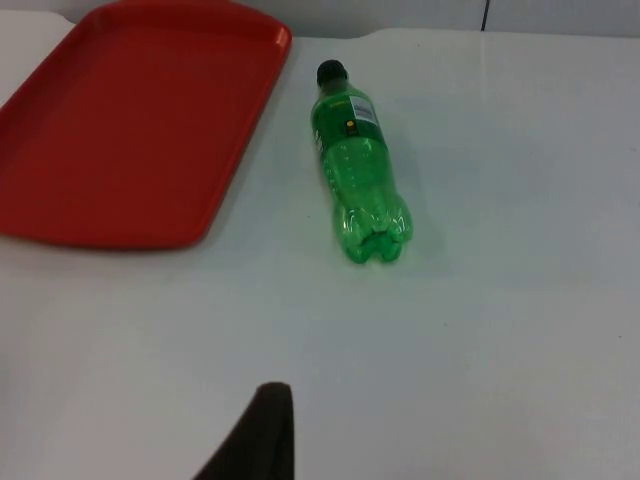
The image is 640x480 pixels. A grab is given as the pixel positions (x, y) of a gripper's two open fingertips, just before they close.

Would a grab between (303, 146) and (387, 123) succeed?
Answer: Yes

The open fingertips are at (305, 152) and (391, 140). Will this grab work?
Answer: Yes

